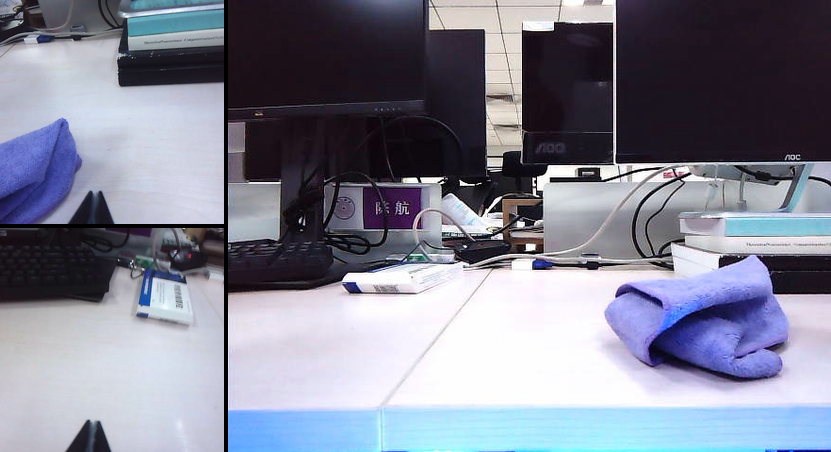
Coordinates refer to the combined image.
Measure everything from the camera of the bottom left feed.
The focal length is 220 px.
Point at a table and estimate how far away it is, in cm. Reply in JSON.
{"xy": [101, 379], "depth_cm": 26.9}
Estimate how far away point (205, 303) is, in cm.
47.2
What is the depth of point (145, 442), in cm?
21.5
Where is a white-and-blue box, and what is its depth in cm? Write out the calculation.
Position in the image: (165, 298)
Opposite edges: (140, 291), (190, 300)
Size in pixels = √((190 − 140)² + (300 − 291)²) = 51 px
True size ≈ 9.6 cm
Distance = focal length × true size / size in pixels = 220 × 9.6 / 51 = 41.4 cm
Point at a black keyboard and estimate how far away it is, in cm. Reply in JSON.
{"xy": [28, 272], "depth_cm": 36.6}
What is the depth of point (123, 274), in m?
0.534
